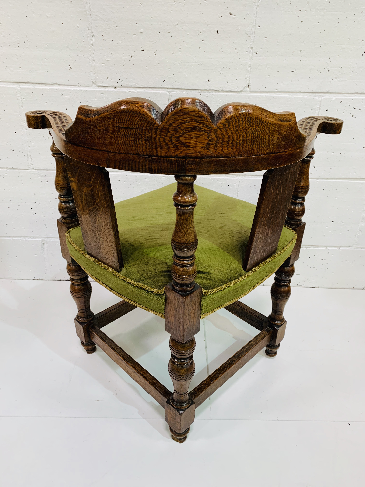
The span of the seat cushion along its longest direction is 59.8 cm.
At its longest, the chair back rest at [179, 156] measures roughly 61.7 cm.
Along the camera's viewing axis, the chair frame corner post at [182, 309] is 103.4 cm out.
In real life, the chair frame corner post at [182, 309] is about 63.1 cm long.
Depth comparison of the seat cushion and the chair back rest at [179, 156]: the farther is the seat cushion.
